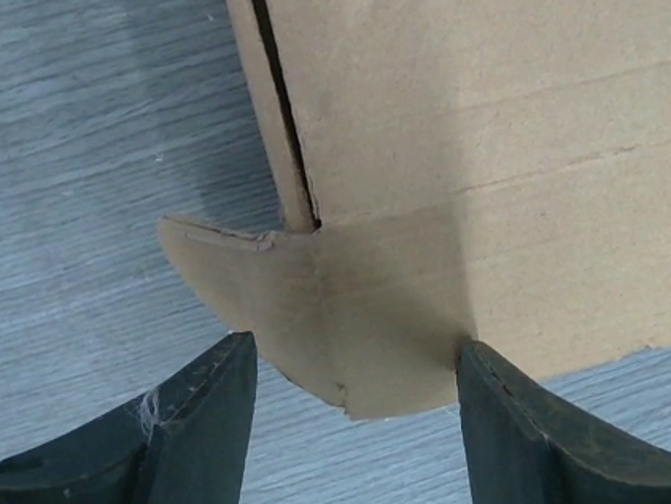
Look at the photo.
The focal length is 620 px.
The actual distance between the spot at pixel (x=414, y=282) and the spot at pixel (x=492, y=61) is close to 5.1 cm.
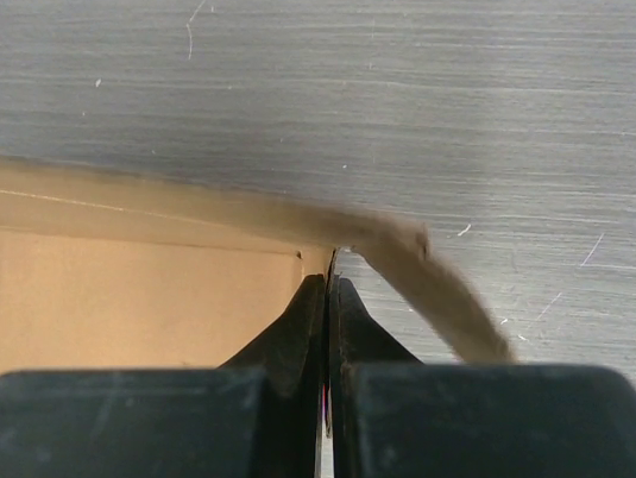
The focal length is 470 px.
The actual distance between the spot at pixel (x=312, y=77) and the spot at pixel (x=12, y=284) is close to 28.4 cm.
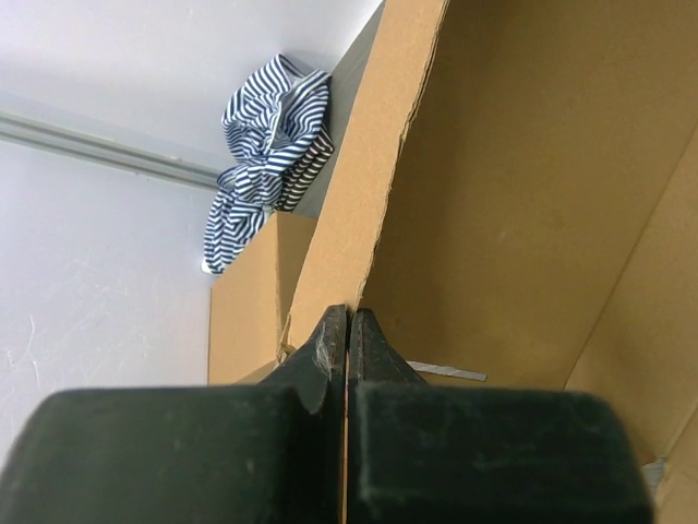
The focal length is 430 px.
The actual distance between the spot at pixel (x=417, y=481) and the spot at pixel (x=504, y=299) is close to 18.7 cm.
